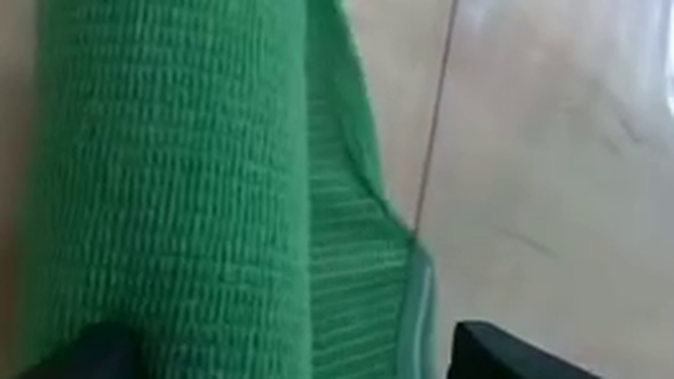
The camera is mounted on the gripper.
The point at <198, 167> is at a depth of 10.6 cm.
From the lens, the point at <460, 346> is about 10.6 cm away.
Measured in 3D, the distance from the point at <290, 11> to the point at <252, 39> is 1.2 cm.
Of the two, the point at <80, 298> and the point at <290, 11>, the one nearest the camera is the point at <80, 298>.
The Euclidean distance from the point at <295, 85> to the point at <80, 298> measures 4.4 cm.
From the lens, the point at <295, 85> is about 12.3 cm away.
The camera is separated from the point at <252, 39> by 11.4 cm.
